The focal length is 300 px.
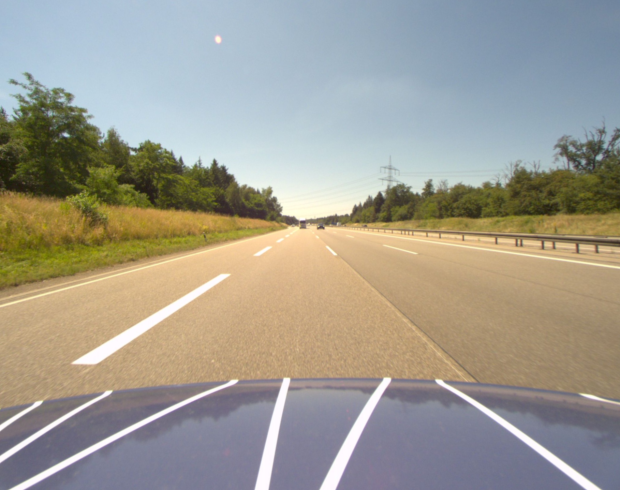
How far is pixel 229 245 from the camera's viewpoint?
23.6 metres

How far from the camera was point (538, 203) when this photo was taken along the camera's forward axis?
6372cm

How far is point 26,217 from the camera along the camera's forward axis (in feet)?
35.9

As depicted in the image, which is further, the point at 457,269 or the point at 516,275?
the point at 457,269

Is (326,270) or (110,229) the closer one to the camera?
(326,270)

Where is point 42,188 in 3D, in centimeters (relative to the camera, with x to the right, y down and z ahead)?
(-2199, -463, 2228)

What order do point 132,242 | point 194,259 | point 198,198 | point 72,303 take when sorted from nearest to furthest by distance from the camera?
point 72,303, point 194,259, point 132,242, point 198,198

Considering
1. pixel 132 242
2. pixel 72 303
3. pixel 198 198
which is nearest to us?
pixel 72 303

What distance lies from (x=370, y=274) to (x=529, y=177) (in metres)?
79.8

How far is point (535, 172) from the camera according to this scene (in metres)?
74.7

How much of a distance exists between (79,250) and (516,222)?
194ft

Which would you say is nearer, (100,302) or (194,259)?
(100,302)

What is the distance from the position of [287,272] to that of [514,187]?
264 feet

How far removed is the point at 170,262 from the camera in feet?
43.9

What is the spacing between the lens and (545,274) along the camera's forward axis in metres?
9.39

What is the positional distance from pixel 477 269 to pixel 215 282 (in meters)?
8.55

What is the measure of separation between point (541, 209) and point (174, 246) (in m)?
71.7

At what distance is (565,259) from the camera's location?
1250cm

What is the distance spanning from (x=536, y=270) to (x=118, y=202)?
117 feet

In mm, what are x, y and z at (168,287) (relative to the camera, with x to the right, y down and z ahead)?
(-4015, 1161, 8022)

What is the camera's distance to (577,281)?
8.38m

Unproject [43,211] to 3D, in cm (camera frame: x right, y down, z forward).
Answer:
(-1190, -147, 1213)

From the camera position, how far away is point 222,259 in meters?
14.6
